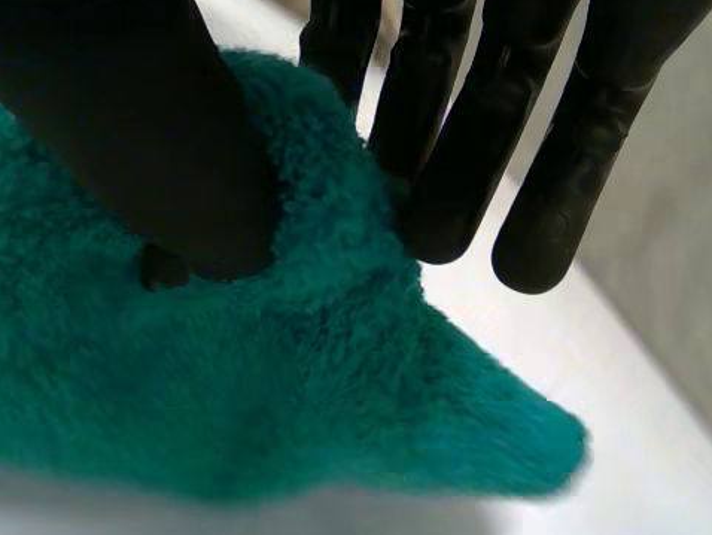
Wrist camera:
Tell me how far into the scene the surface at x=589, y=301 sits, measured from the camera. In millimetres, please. 597 millimetres
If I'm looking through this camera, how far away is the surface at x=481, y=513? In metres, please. 0.249 metres
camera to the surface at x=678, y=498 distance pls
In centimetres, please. 40.2 centimetres
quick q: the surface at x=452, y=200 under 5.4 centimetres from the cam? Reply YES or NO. NO
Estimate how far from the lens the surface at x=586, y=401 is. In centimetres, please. 40.4 centimetres
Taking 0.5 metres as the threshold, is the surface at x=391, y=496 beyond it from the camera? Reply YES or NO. NO
